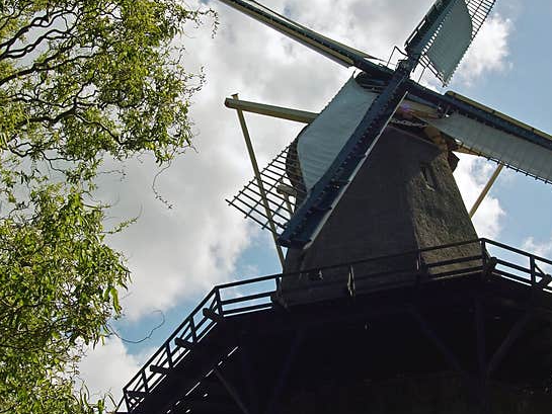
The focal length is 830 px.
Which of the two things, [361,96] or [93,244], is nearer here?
[93,244]

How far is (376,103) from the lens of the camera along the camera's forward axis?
21.9 m

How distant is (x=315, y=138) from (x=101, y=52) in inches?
508

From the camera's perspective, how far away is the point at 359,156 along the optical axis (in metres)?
20.4

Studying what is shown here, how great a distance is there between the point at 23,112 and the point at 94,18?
1357 mm

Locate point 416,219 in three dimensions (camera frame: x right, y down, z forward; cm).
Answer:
(334, 29, 1958)

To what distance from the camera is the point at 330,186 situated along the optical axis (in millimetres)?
19485

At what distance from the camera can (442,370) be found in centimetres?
1769

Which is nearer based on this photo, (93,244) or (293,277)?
(93,244)

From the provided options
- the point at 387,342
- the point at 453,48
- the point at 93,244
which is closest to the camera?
the point at 93,244

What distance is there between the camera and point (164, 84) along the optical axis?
981 centimetres

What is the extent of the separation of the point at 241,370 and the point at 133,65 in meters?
10.8

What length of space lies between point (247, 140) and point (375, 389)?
7615 mm

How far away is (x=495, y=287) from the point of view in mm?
15993

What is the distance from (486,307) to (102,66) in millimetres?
10103

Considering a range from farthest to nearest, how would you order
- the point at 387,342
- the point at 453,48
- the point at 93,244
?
the point at 453,48 → the point at 387,342 → the point at 93,244

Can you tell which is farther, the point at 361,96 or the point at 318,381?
the point at 361,96

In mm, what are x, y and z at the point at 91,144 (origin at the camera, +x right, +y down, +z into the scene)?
(-2023, -688, 9280)

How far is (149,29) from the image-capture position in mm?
9360

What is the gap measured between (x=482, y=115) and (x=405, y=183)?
3.90 m

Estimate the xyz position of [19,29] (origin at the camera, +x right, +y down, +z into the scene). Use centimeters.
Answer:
(-286, -198, 950)

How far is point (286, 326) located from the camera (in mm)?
16879

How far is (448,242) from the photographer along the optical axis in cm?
1973
